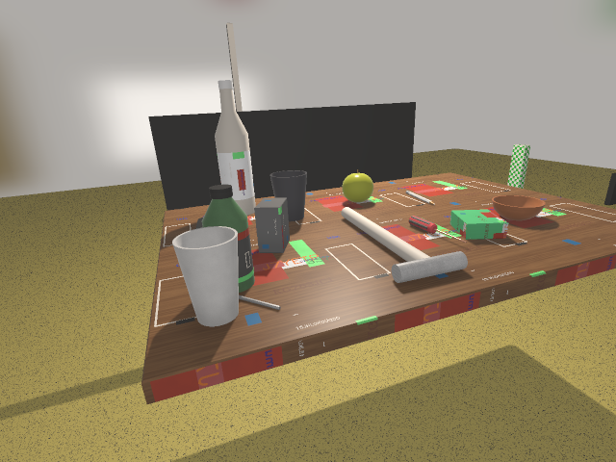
- Please estimate how far the hammer at (407,252) lies from the bottle at (234,151).
- 45.1 cm
- Tell me how far into the scene the surface at (612,313) sits, measured from the camera.
- 143.3 cm
- Depth reading at the cup at (291,191)?
- 72.7 cm
- In this picture, how far from the camera is the surface at (415,278)?
- 47.8 cm
- how far apart the surface at (415,278) and the surface at (428,285)
- 2.0 cm
- Who's closer to the camera, the hammer at (407,252) or the bottle at (234,151)?
- the hammer
